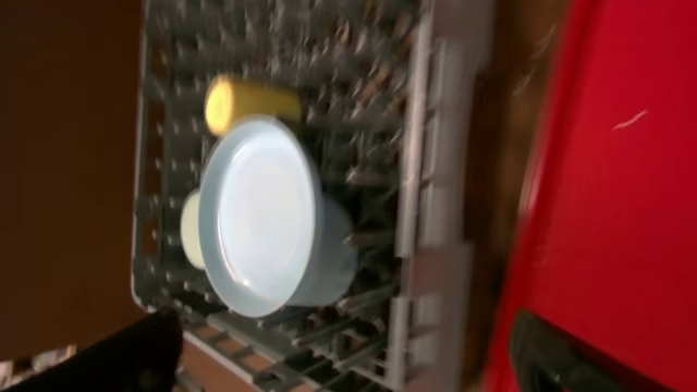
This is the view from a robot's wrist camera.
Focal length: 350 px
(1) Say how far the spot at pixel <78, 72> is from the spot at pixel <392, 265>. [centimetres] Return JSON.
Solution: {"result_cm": 63.1}
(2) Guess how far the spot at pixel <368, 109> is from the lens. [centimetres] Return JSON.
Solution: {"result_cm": 37.0}
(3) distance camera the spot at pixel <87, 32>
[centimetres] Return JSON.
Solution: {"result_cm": 60.5}
